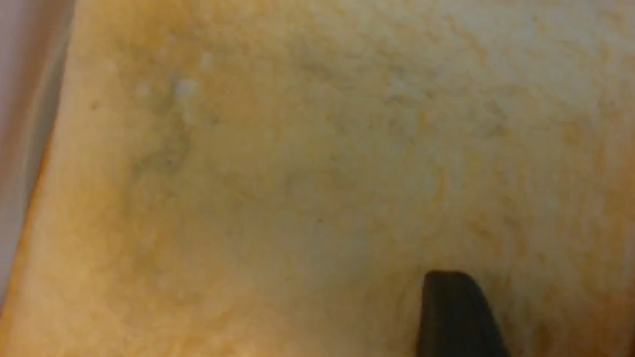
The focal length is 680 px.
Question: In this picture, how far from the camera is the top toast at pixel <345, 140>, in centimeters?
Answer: 12.1 cm

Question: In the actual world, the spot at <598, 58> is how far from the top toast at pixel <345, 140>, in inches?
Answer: 1.8 in

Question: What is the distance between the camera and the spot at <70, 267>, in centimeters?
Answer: 12.4 cm

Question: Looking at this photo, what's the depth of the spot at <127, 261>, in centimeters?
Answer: 12.4 cm

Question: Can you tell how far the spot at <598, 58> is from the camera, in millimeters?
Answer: 115 mm

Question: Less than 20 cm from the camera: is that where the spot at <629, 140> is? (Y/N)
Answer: Y

